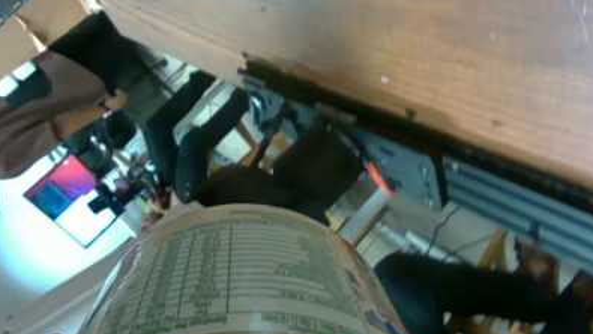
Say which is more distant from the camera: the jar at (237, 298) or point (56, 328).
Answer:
point (56, 328)
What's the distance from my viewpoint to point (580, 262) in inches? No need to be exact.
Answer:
approximately 13 in
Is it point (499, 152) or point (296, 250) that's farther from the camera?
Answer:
point (499, 152)
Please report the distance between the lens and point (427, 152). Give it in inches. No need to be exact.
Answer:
approximately 14 in
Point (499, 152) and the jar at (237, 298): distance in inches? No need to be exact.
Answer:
approximately 12 in
